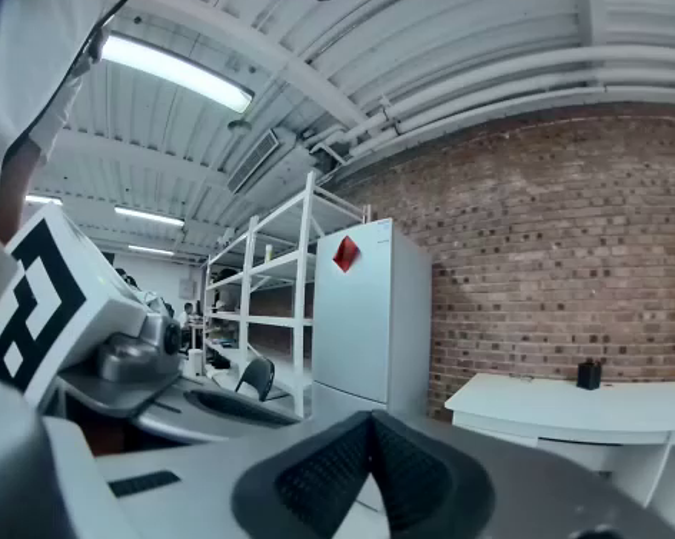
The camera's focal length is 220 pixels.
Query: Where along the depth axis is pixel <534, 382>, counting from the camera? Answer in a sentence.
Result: Along the camera's viewing axis, pixel <534, 382> is 72.4 centimetres out.
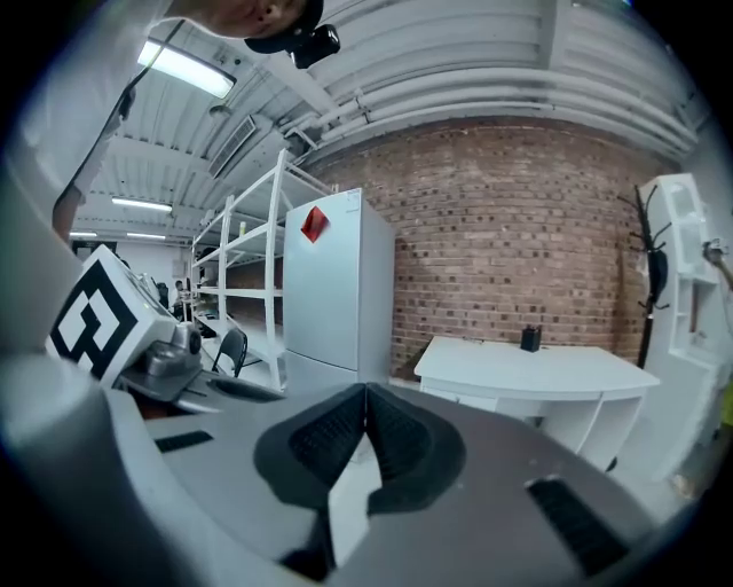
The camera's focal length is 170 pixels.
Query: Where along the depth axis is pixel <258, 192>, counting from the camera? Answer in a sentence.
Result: Along the camera's viewing axis, pixel <258, 192> is 116.4 centimetres out.
